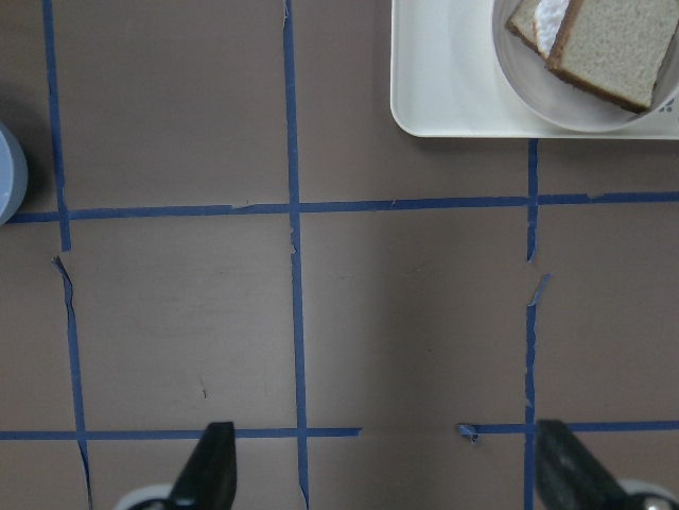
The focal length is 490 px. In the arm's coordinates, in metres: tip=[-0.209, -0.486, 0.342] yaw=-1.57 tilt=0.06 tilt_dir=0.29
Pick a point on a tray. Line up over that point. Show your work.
Tray: at (451, 92)
Where the gripper would land: (363, 294)
Error right in the image ≈ 0.090 m
Error up in the image ≈ 0.199 m
Image right, in the arm's axes = (cos(yaw), sin(yaw)) = (cos(-1.57), sin(-1.57)) = (0.001, -1.000)
Image up, in the arm's axes = (-sin(yaw), cos(yaw)) = (1.000, 0.001)
Move = error right × image right + error up × image up = 0.090 × (0.001, -1.000) + 0.199 × (1.000, 0.001) = (0.199, -0.090) m
New position = tip + move = (-0.209, -0.486) + (0.199, -0.090) = (-0.010, -0.576) m
Distance to move = √(0.199² + (-0.090)²) = 0.218 m
Lined up already (within 0.02 m)? 0.218 ≥ 0.02, so no
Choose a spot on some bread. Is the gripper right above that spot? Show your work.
Bread: at (609, 50)
Where the gripper would land: (363, 294)
Error right in the image ≈ 0.220 m
Error up in the image ≈ 0.220 m
Image right, in the arm's axes = (cos(yaw), sin(yaw)) = (cos(-1.57), sin(-1.57)) = (0.001, -1.000)
Image up, in the arm's axes = (-sin(yaw), cos(yaw)) = (1.000, 0.001)
Move = error right × image right + error up × image up = 0.220 × (0.001, -1.000) + 0.220 × (1.000, 0.001) = (0.220, -0.220) m
New position = tip + move = (-0.209, -0.486) + (0.220, -0.220) = (0.011, -0.706) m
Distance to move = √(0.220² + (-0.220)²) = 0.311 m
Lined up (within 0.02 m)? 0.311 ≥ 0.02, so no
